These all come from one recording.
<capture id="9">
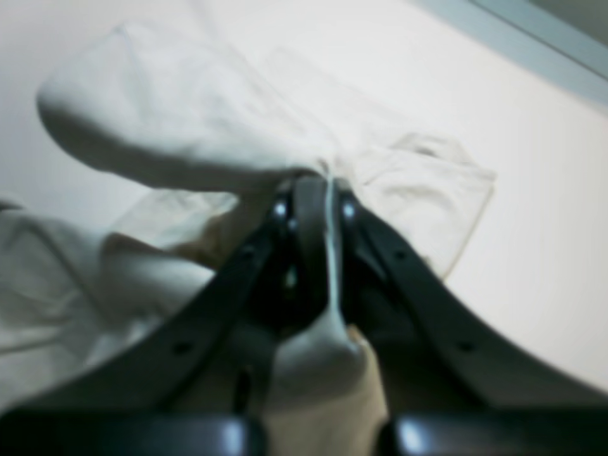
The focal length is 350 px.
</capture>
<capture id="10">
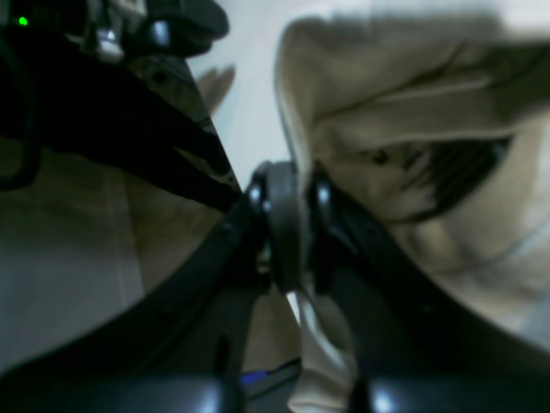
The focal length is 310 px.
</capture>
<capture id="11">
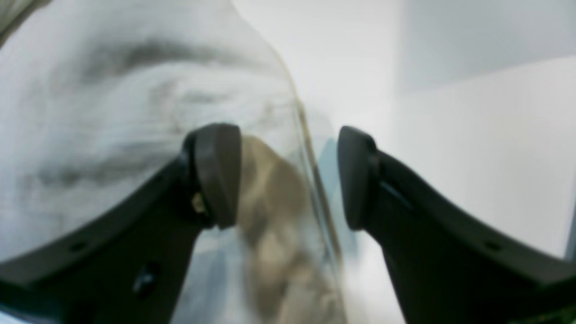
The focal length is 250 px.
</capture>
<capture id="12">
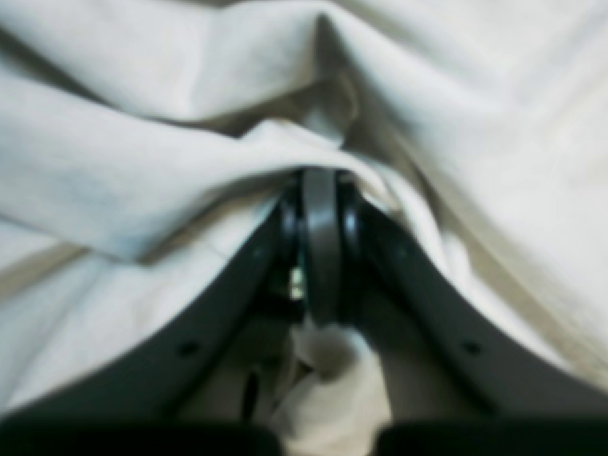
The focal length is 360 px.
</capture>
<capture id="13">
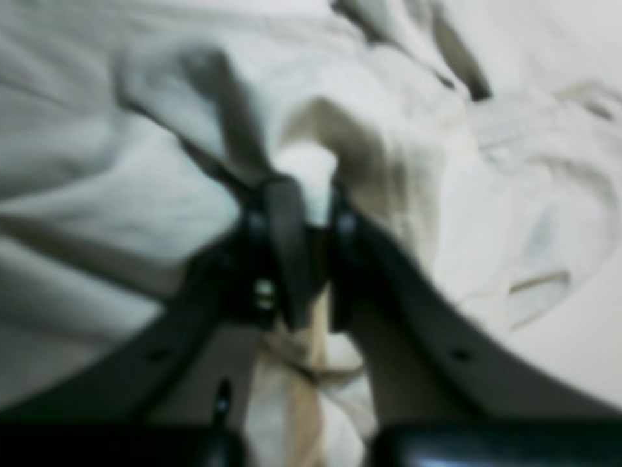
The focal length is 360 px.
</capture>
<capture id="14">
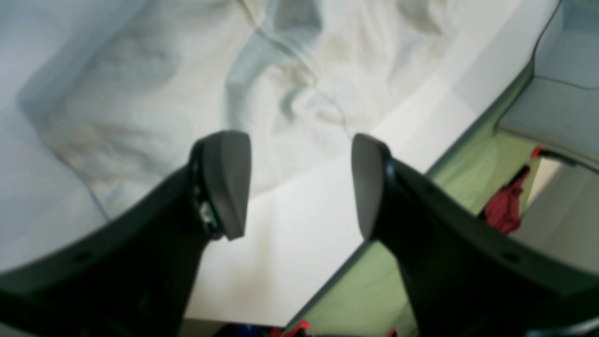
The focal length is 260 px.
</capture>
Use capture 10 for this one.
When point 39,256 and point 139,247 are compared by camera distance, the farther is point 139,247.
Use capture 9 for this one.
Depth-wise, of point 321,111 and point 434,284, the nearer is point 434,284.
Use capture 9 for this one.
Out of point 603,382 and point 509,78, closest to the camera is point 603,382.
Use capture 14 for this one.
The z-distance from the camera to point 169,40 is 13.2 centimetres.
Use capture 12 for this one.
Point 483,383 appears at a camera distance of 4.9 centimetres.
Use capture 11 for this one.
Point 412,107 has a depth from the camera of 12.3 centimetres.
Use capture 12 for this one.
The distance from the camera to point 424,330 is 6.2 centimetres.
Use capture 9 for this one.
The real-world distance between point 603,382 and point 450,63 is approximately 32.2 centimetres.
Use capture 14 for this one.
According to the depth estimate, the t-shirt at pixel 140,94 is 13.5 centimetres from the camera.
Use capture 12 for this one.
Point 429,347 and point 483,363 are 0.9 centimetres apart.
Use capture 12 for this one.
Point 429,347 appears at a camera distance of 6.0 centimetres.
